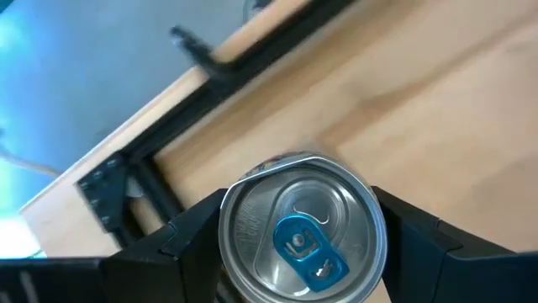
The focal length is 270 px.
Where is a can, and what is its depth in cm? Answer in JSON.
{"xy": [303, 228], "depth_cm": 8.0}
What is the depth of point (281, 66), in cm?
24.3
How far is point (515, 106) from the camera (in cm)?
21.2
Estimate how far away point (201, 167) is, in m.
0.27
